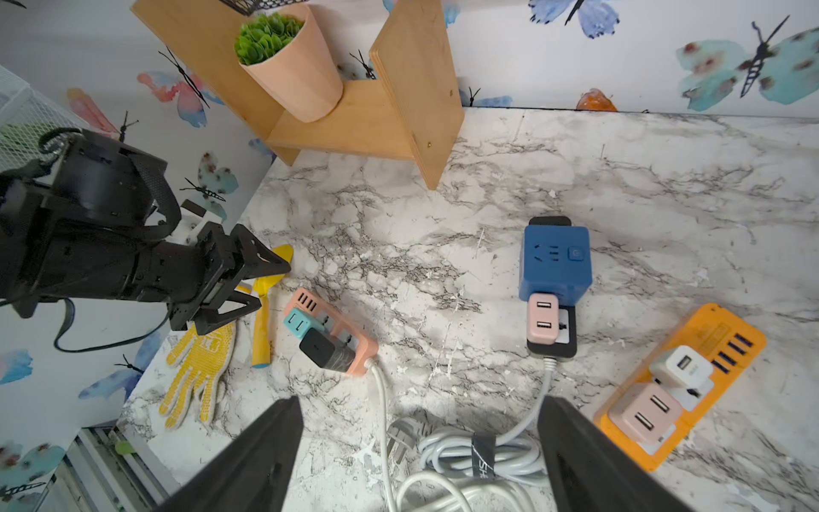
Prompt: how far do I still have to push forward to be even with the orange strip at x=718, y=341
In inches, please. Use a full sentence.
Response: Counting only the direction the gripper points, the orange strip at x=718, y=341 is ahead of the jaw tips by 5.6 in.

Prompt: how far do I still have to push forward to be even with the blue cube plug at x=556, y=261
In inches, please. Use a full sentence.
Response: Counting only the direction the gripper points, the blue cube plug at x=556, y=261 is ahead of the jaw tips by 7.3 in.

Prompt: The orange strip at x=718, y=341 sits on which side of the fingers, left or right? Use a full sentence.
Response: To grasp the orange strip at x=718, y=341, the jaws have to slide right.

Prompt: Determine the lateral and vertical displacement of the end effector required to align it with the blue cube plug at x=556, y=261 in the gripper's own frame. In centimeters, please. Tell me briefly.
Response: Move 13.9 cm to the right and 4.3 cm down.

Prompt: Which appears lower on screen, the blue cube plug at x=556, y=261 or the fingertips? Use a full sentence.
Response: The fingertips are lower in the image.

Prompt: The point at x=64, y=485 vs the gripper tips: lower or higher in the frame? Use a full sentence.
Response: In the frame, the point at x=64, y=485 appears lower than the gripper tips.

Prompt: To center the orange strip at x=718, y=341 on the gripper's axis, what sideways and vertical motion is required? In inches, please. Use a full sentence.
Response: It's 11.1 in to the right and 3.8 in down in the gripper's frame.

